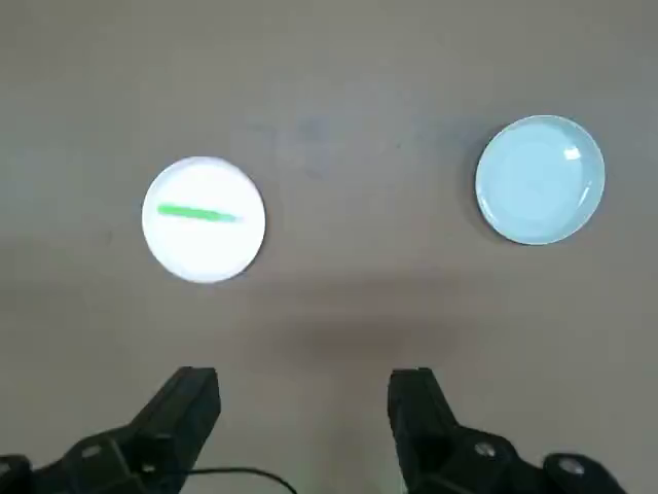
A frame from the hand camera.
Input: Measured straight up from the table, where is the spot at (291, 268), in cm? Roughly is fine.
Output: About 0 centimeters
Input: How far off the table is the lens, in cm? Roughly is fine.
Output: About 60 centimeters
